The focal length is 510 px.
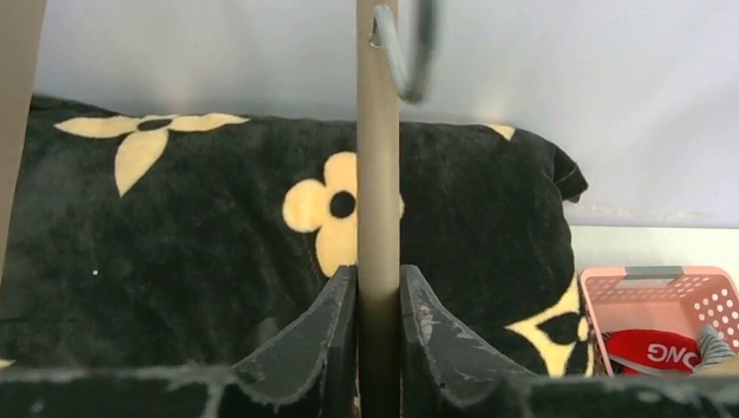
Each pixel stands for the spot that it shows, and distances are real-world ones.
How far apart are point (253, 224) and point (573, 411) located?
0.39 metres

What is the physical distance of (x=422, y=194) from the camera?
0.45m

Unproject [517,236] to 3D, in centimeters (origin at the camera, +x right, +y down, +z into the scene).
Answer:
(13.4, 2.5, 45.8)

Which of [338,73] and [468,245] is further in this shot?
[338,73]

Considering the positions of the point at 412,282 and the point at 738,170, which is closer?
the point at 412,282

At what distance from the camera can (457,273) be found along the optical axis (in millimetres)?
432

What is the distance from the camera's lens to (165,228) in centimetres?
39.9

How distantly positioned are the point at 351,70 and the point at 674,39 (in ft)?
1.06

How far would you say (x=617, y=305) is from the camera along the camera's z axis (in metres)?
0.66

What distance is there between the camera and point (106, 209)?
401 millimetres

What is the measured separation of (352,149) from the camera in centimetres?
46.6

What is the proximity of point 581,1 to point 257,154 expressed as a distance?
324 mm

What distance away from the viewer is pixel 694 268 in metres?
0.61

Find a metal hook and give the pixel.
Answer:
[429, 34]

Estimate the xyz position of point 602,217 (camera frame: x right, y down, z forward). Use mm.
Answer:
(339, 13, 728)

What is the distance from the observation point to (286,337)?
0.09 metres

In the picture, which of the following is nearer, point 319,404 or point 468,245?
point 319,404

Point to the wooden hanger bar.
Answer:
(378, 138)

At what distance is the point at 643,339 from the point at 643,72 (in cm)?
29.5
